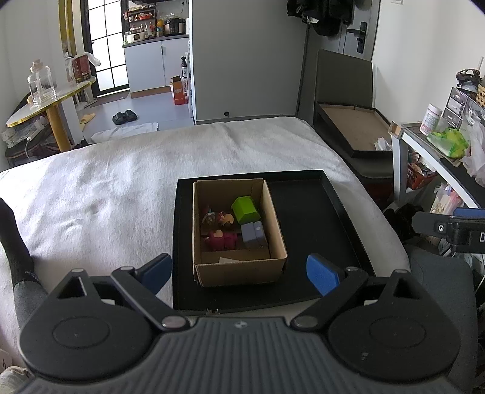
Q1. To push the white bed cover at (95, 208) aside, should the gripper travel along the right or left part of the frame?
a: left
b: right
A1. a

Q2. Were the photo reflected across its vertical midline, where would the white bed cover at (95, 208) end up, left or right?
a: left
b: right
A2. b

